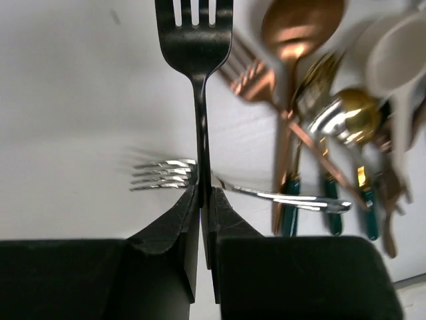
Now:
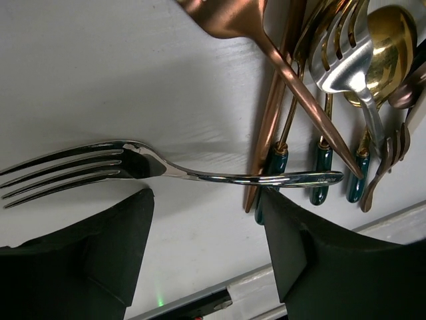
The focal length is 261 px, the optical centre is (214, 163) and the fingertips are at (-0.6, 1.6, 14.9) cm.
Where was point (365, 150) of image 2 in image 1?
[365, 185]
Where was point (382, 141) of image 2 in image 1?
[375, 176]
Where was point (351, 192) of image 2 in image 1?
[368, 228]
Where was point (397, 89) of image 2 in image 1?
[375, 137]
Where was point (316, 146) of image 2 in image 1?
[323, 178]
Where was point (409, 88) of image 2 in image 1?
[387, 138]
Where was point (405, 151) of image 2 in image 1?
[402, 191]
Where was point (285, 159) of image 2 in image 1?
[298, 184]
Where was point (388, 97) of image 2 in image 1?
[368, 141]
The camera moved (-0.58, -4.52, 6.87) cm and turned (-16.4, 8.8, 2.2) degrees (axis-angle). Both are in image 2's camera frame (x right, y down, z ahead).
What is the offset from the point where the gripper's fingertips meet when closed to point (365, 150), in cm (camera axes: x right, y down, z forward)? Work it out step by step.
Match in image 1: (365, 185)
Lens distortion: small
Corrected for the turn = (365, 185) rotated by (16.4, -8.8, -2.2) degrees = (317, 106)
Disparity in x = 317 - 365 = -48 px
Pixels from centre = 317 - 214 = 103 px
Depth = (focal length · move right - pixels from centre · move ahead) / disparity = (261 · (-0.58) - 103 · 6.87) / (-48) = (-151.38 - 707.61) / (-48) = -858.99 / (-48) = 17.9 cm
Right of the camera = (x - centre x) · depth / focal length = (365 - 214) · 17.9 / 261 = 10.4 cm
Down from the camera = (y - centre y) · depth / focal length = (150 - 163) · 17.9 / 261 = -0.9 cm
Offset = (right, down, depth) - fingertips = (10.4, -0.9, 17.9) - (-0.6, 1.6, 14.9) = (11.0, -2.5, 3.0) cm
Would closing now pinch that exact spot? no
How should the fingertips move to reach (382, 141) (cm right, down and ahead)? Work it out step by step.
Match in image 1: (375, 176)
Lens distortion: small
Corrected for the turn = (375, 176) rotated by (16.4, -8.8, -2.2) degrees = (327, 97)
Disparity in x = 327 - 382 = -55 px
Pixels from centre = 327 - 214 = 113 px
Depth = (focal length · move right - pixels from centre · move ahead) / disparity = (261 · (-0.58) - 113 · 6.87) / (-55) = (-151.38 - 776.31) / (-55) = -927.69 / (-55) = 16.9 cm
Right of the camera = (x - centre x) · depth / focal length = (382 - 214) · 16.9 / 261 = 10.9 cm
Down from the camera = (y - centre y) · depth / focal length = (141 - 163) · 16.9 / 261 = -1.4 cm
Offset = (right, down, depth) - fingertips = (10.9, -1.4, 16.9) - (-0.6, 1.6, 14.9) = (11.5, -3.0, 2.0) cm
Would closing now pinch that exact spot? no
